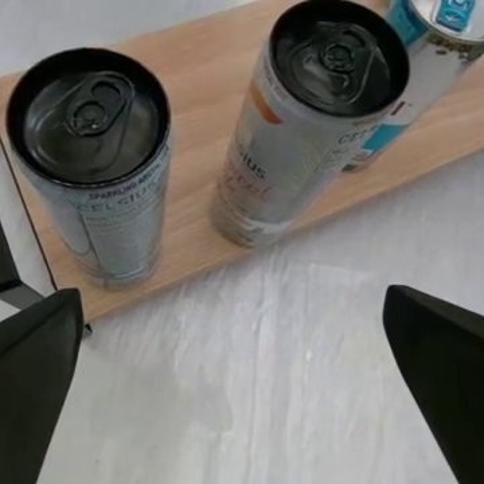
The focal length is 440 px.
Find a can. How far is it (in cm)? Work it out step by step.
Position in the image: (88, 116)
Edges: (41, 195), (170, 131)
Apparent span = √((170 - 41)² + (195 - 131)²) = 144 px
True span ≈ 4.8 cm
Distance from the camera = focal length × true span / apparent span = 440 × 4.8 / 144 = 14.7 cm
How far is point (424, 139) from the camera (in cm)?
33.8
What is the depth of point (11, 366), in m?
0.071
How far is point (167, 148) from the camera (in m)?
0.152
